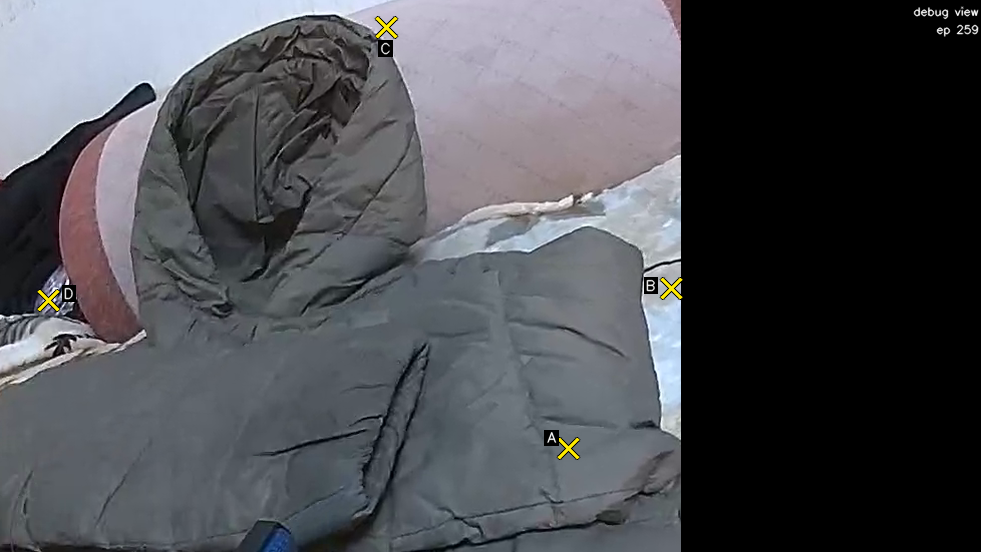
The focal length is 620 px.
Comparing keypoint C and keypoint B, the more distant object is keypoint C.
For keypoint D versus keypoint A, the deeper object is keypoint D.
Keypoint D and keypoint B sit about 721 mm from each other.
